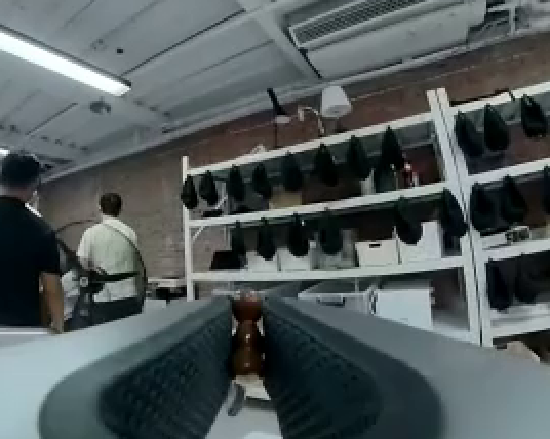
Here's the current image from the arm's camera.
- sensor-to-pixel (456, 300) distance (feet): 8.3
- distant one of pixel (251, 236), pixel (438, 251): pixel (251, 236)
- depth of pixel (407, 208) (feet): 6.3
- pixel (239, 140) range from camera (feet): 12.1
